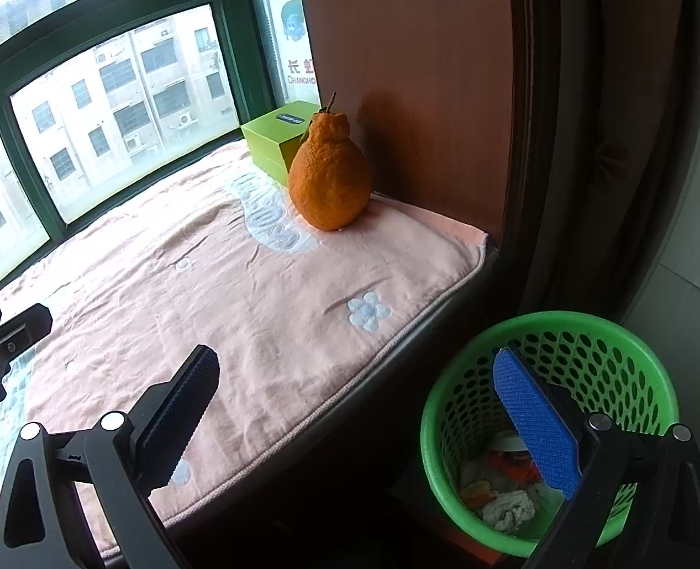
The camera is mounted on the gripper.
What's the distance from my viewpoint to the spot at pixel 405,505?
Its depth is about 0.432m.
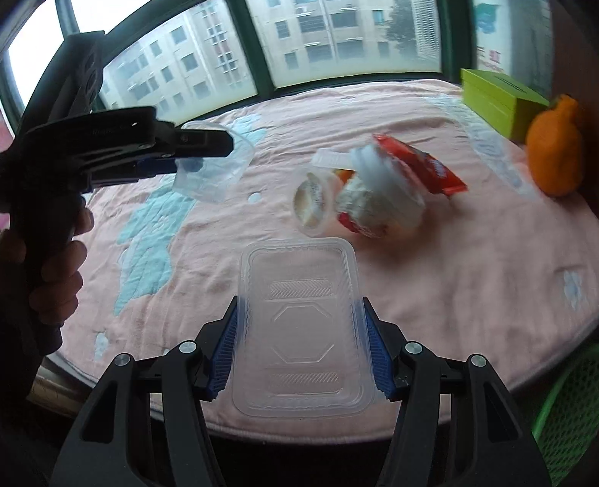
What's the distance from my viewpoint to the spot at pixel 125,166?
Its depth is about 0.150m.
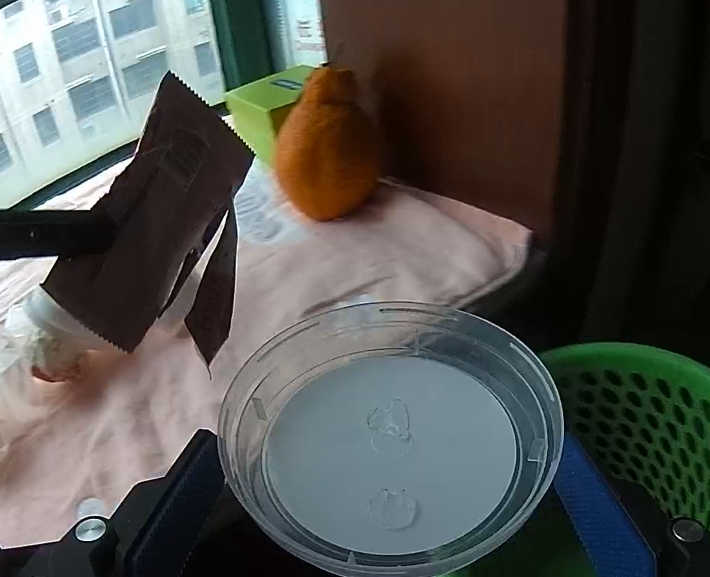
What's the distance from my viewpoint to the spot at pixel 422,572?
Its depth is about 0.097m.
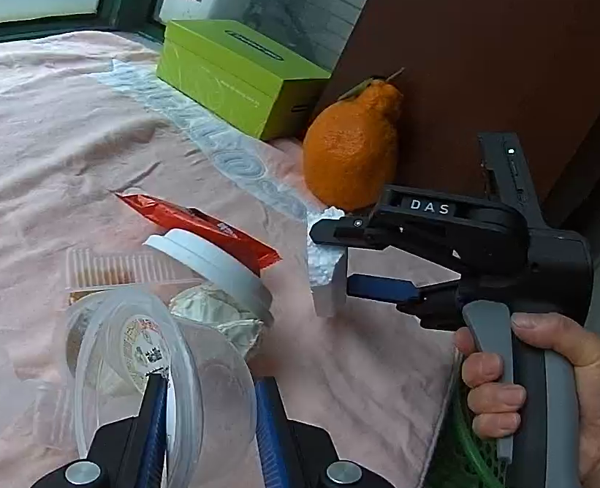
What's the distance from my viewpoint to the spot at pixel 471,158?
Its depth is about 0.508m.
